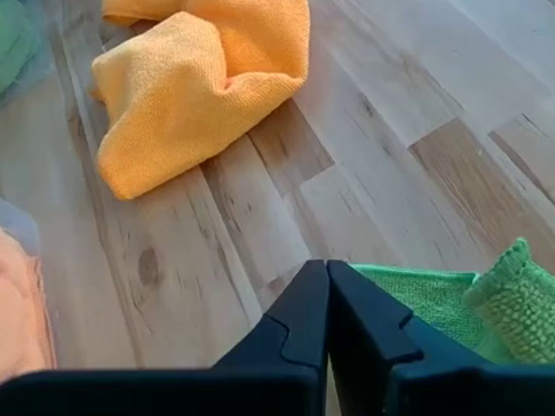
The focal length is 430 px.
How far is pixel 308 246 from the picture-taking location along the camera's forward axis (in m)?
0.278

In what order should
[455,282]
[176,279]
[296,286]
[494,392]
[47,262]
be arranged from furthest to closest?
[47,262]
[176,279]
[455,282]
[296,286]
[494,392]

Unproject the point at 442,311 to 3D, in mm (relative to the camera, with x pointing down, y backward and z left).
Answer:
(55, -230, -89)

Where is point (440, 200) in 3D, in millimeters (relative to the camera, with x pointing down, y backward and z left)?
(-4, -257, -98)

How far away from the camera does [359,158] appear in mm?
289

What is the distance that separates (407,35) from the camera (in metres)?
0.313

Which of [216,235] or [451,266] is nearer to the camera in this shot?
[451,266]

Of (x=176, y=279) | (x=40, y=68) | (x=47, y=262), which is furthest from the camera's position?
(x=40, y=68)

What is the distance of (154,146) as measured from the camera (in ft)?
1.039

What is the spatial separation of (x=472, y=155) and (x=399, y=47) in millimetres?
104

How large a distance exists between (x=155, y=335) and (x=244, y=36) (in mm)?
227

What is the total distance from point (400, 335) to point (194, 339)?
23.6cm

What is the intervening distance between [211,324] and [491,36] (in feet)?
0.879

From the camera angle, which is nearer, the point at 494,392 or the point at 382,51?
the point at 494,392

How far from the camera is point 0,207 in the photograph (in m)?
0.357

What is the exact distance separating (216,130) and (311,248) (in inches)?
4.25

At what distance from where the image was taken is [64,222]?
368 millimetres

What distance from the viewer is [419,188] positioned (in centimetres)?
26.5

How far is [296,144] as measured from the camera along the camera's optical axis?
0.312 meters

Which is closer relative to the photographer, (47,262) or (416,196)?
(416,196)

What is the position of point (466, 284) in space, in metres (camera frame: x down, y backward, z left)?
(0.041, -0.231, -0.102)

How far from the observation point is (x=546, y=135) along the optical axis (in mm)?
249

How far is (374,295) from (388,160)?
0.209m
